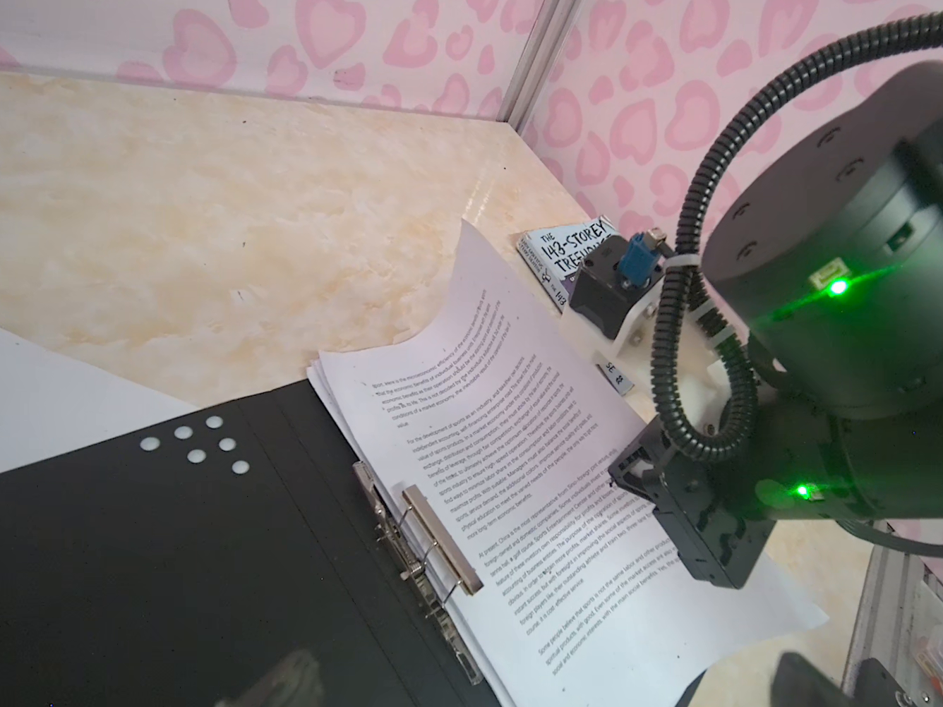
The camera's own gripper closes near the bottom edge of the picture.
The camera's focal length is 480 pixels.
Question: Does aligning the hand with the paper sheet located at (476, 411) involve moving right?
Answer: no

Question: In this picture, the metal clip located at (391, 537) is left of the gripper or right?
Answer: left

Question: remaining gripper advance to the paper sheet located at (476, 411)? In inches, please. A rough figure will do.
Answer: around 10 inches

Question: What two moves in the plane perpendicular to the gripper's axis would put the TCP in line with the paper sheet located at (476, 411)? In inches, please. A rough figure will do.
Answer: 2 inches left, 3 inches down

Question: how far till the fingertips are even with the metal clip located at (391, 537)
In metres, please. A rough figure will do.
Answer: around 0.16 metres

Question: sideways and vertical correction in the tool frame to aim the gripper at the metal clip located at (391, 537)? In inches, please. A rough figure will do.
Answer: 3 inches left, 4 inches down

